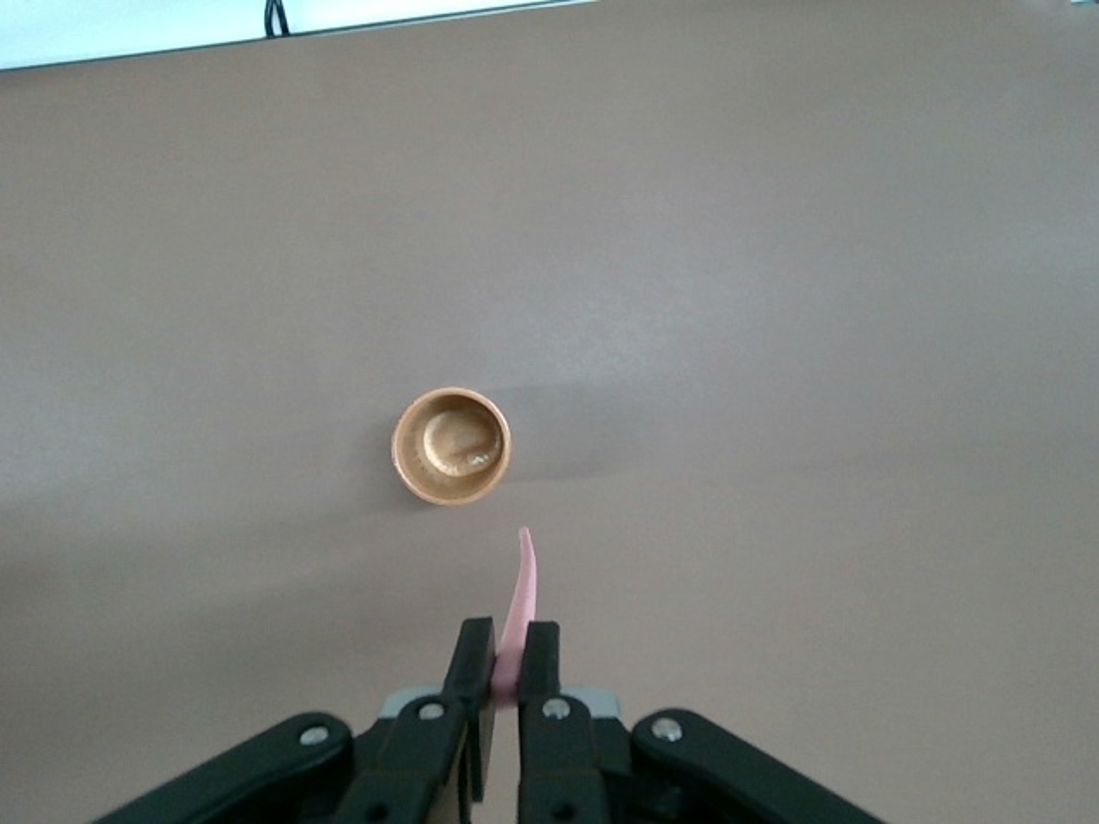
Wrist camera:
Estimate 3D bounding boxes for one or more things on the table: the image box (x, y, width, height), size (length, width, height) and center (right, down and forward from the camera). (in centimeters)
1. small wooden bowl: [392, 388, 120, 118], [8.3, 8.3, 9.6], [-7.4, 2.4, 52.7] cm

